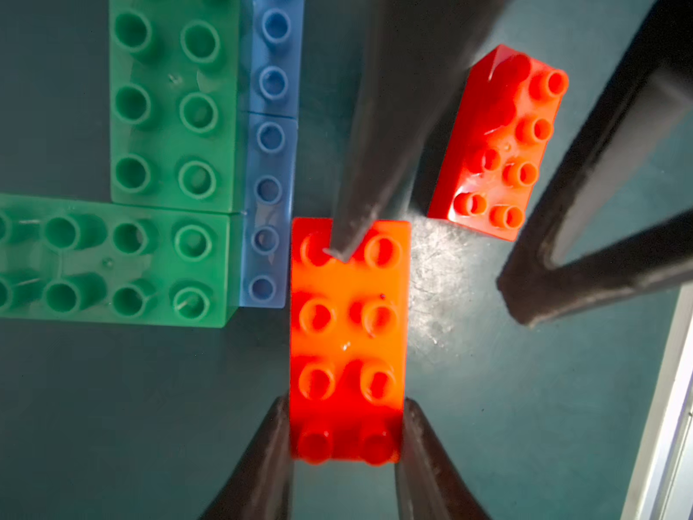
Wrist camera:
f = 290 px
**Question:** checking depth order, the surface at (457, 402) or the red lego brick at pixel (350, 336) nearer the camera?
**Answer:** red lego brick at pixel (350, 336)

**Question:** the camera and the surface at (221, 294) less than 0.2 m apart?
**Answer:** yep

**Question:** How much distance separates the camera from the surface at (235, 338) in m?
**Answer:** 0.124

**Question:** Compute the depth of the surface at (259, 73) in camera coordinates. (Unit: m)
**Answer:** 0.097

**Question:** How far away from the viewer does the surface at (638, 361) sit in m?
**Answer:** 0.162

